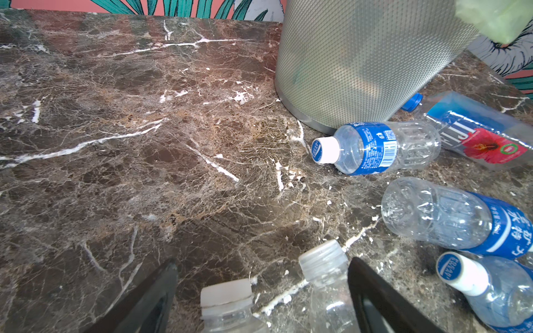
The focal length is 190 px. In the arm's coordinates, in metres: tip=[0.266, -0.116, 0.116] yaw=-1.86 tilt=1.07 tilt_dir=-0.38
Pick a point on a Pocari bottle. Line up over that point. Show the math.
Pocari bottle: pixel (456, 219)
Going straight down, the gripper lands at: (246, 279)
Error right in the picture ≈ 0.204 m
Error up in the picture ≈ 0.045 m
Picture right, in the arm's axes = (cos(yaw), sin(yaw)) = (cos(-1.86), sin(-1.86)) = (-0.285, -0.958)
Picture up, in the arm's axes = (-sin(yaw), cos(yaw)) = (0.958, -0.285)
Move = error right × picture right + error up × picture up = 0.204 × (-0.285, -0.958) + 0.045 × (0.958, -0.285) = (-0.015, -0.208) m
Target = tip + move = (0.266, -0.116) + (-0.015, -0.208) = (0.251, -0.324) m
Distance to move = √((-0.015)² + (-0.208)²) = 0.209 m
Already lined up (within 0.02 m)? 0.209 ≥ 0.02, so no
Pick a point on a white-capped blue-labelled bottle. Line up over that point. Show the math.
White-capped blue-labelled bottle: pixel (367, 148)
Going straight down, the gripper lands at: (246, 279)
Error right in the picture ≈ 0.132 m
Error up in the picture ≈ 0.118 m
Picture right, in the arm's axes = (cos(yaw), sin(yaw)) = (cos(-1.86), sin(-1.86)) = (-0.285, -0.958)
Picture up, in the arm's axes = (-sin(yaw), cos(yaw)) = (0.958, -0.285)
Move = error right × picture right + error up × picture up = 0.132 × (-0.285, -0.958) + 0.118 × (0.958, -0.285) = (0.075, -0.160) m
Target = tip + move = (0.266, -0.116) + (0.075, -0.160) = (0.341, -0.276) m
Distance to move = √(0.075² + (-0.160)²) = 0.177 m
Already lined up (within 0.02 m)? 0.177 ≥ 0.02, so no
